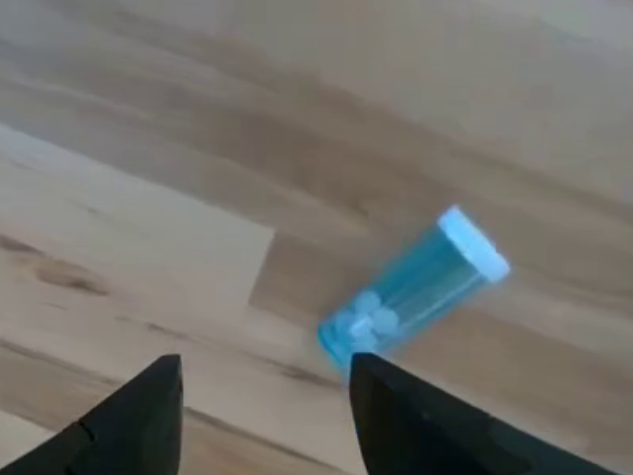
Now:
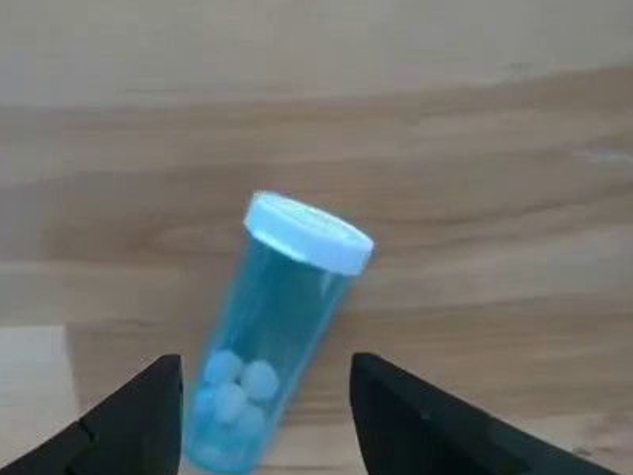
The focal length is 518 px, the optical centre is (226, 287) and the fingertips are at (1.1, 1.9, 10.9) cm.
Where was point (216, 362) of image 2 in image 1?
[364, 297]
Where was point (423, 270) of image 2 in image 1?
[526, 299]
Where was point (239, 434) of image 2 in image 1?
[358, 350]
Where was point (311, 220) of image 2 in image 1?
[477, 239]
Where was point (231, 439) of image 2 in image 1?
[353, 347]
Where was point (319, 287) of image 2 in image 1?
[465, 281]
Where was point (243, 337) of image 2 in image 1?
[390, 291]
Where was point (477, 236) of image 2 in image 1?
[570, 293]
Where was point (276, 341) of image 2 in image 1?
[409, 304]
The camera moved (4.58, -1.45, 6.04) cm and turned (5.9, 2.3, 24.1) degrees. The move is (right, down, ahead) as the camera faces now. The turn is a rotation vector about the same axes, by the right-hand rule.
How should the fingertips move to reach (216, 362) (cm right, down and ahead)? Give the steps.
Match in image 1: (364, 297)
Lens distortion: small
Without the rotation = (364, 297) rotated by (-5.9, -2.3, -24.1) degrees = (346, 296)
Parallax in x = 346 - 216 = 130 px
Pixels from centre = 346 - 226 = 120 px
Depth = (focal length * move right - pixels from centre * move ahead) / parallax = (518 * 4.58 - 120 * 6.04) / 130 = (2372.44 - 724.8) / 130 = 1647.64 / 130 = 12.7 cm
Right of the camera = (x - centre x) * depth / focal length = (216 - 226) * 12.7 / 518 = -0.2 cm
Down from the camera = (y - centre y) * depth / focal length = (362 - 287) * 12.7 / 518 = 1.8 cm
From the fingertips = (right, down, depth) - fingertips = (-0.2, 1.8, 12.7) - (1.1, 1.9, 10.9) = (-1.3, -0.1, 1.8) cm
Would the fingertips close on that exact spot? no
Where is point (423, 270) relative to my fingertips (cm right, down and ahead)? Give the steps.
Match in image 1: (526, 299)
Lens distortion: small
Without the rotation = (526, 299) rotated by (-5.9, -2.3, -24.1) degrees = (488, 234)
Parallax in x = 488 - 423 = 65 px
Pixels from centre = 488 - 226 = 262 px
Depth = (focal length * move right - pixels from centre * move ahead) / parallax = (518 * 4.58 - 262 * 6.04) / 65 = (2372.44 - 1582.48) / 65 = 789.96 / 65 = 12.2 cm
Right of the camera = (x - centre x) * depth / focal length = (423 - 226) * 12.2 / 518 = 4.6 cm
Down from the camera = (y - centre y) * depth / focal length = (270 - 287) * 12.2 / 518 = -0.4 cm
From the fingertips = (right, down, depth) - fingertips = (4.6, -0.4, 12.2) - (1.1, 1.9, 10.9) = (3.5, -2.3, 1.3) cm
Would the fingertips close on that exact spot? no
